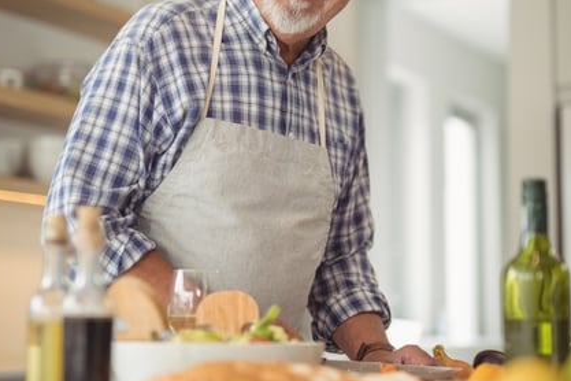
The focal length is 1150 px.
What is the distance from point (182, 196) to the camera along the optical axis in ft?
6.06

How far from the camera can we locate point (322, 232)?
1.98 meters

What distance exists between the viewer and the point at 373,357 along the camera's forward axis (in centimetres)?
179

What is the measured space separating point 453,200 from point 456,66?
923 mm

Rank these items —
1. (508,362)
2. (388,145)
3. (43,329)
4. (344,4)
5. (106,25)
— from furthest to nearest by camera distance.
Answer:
(388,145), (106,25), (344,4), (508,362), (43,329)

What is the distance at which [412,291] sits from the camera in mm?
6770

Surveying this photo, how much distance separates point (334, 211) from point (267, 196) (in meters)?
0.26

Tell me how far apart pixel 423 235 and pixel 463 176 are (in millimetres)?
1245

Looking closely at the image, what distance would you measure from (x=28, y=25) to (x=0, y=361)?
4.01 ft

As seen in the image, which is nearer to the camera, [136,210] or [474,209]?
[136,210]

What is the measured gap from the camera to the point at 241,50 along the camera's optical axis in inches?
79.3

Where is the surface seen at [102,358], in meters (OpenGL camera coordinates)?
(-0.16, -0.14, -0.98)

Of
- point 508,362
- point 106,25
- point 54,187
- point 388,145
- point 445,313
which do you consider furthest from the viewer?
point 445,313

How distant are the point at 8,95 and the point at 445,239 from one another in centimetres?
430

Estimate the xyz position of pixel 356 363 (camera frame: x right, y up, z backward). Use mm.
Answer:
(92, -224, -1499)

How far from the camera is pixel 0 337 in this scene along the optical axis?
13.4ft

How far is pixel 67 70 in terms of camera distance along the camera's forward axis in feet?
13.4

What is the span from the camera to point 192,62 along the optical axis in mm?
1921

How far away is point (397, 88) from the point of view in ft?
23.4

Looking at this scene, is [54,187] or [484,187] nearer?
[54,187]

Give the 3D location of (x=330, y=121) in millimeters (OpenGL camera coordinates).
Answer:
(83, 127, -2106)

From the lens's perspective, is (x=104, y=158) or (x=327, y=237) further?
(x=327, y=237)

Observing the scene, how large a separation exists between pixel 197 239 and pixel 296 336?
1.94ft
